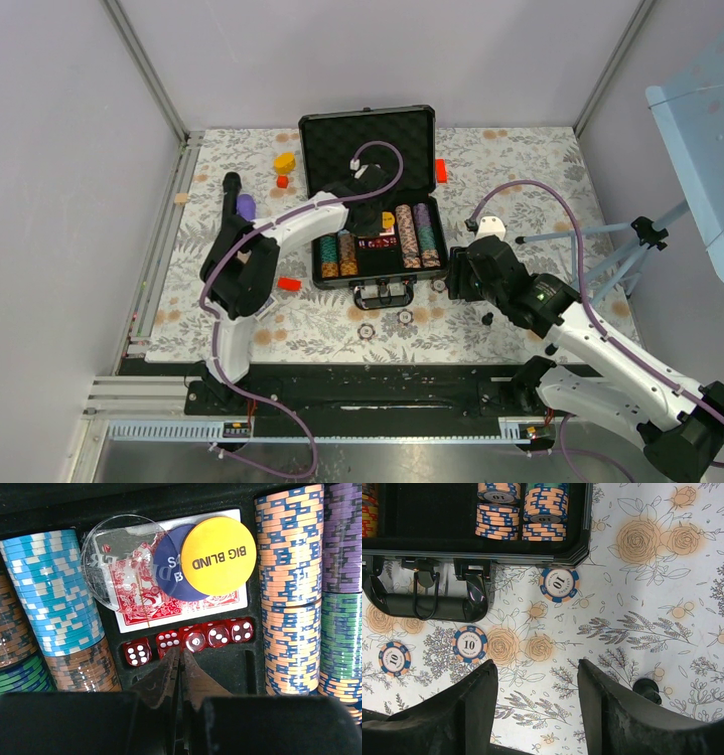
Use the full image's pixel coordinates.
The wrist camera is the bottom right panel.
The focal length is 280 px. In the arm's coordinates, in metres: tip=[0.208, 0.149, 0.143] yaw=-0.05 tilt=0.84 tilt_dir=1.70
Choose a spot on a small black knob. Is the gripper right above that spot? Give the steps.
Small black knob: pixel (648, 689)
Where the gripper would land: (565, 641)
Error right in the picture ≈ 0.079 m
Error up in the picture ≈ -0.042 m
Picture right, in the arm's axes = (cos(yaw), sin(yaw)) = (cos(-0.05), sin(-0.05)) = (0.999, -0.050)
Picture up, in the arm's axes = (-sin(yaw), cos(yaw)) = (0.050, 0.999)
Move = error right * picture right + error up * picture up = 0.079 * (0.999, -0.050) + (-0.042) * (0.050, 0.999) = (0.077, -0.046) m
Target = tip + move = (0.208, 0.149) + (0.077, -0.046) = (0.285, 0.103) m
Distance to move = sqrt(0.077^2 + (-0.046)^2) = 0.090 m
Lined up (within 0.02 m)? 0.090 >= 0.02, so no
